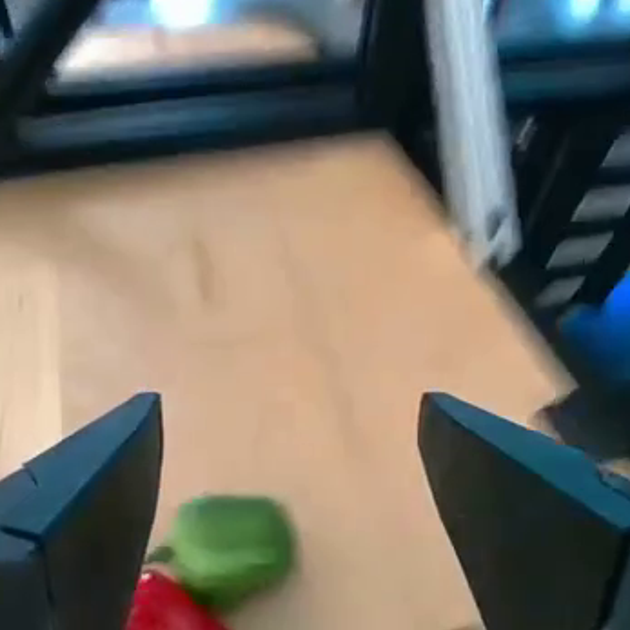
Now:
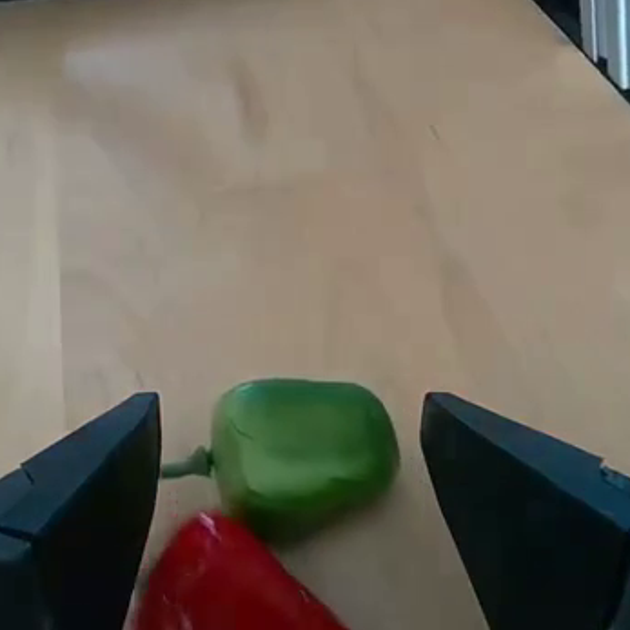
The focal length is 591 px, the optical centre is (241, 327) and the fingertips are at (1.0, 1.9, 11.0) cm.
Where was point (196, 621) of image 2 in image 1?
out of view
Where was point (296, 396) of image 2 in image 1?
[227, 507]
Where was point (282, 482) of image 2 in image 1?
[216, 567]
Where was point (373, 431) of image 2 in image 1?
[278, 530]
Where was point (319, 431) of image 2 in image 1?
[242, 529]
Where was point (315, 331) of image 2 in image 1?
[245, 454]
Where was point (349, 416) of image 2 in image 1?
[263, 519]
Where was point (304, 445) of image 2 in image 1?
[231, 540]
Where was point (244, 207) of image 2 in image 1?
[198, 357]
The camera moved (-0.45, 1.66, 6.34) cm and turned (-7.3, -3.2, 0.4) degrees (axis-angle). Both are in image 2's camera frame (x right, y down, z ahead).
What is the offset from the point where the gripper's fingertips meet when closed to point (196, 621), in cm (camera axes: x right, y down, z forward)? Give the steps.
Match in image 1: out of view, so can't triangulate
Depth: about 9.5 cm
Right of the camera = (x - centre x) * depth / focal length = (196 - 241) * 9.5 / 591 = -0.7 cm
Down from the camera = (y - centre y) * depth / focal length = (621 - 327) * 9.5 / 591 = 4.7 cm
From the fingertips = (right, down, depth) - fingertips = (-0.7, 4.7, 9.5) - (1.0, 1.9, 11.0) = (-1.7, 2.8, -1.5) cm
Would closing now pinch that exact spot? no
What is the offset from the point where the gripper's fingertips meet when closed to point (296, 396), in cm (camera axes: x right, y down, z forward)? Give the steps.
Match in image 1: (227, 507)
Lens distortion: small
Corrected for the turn = (227, 507) rotated by (7.3, 3.2, -0.4) degrees = (261, 427)
Shift in x = 261 - 296 = -35 px
Pixels from centre = 261 - 241 = 20 px
Depth = (focal length * move right - pixels from centre * move ahead) / shift = (591 * (-0.45) - 20 * 6.34) / (-35) = (-265.95 - 126.8) / (-35) = -392.75 / (-35) = 11.2 cm
Right of the camera = (x - centre x) * depth / focal length = (296 - 241) * 11.2 / 591 = 1.0 cm
Down from the camera = (y - centre y) * depth / focal length = (396 - 327) * 11.2 / 591 = 1.3 cm
From the fingertips = (right, down, depth) - fingertips = (1.0, 1.3, 11.2) - (1.0, 1.9, 11.0) = (0.0, -0.6, 0.2) cm
Would closing now pinch that exact spot? yes
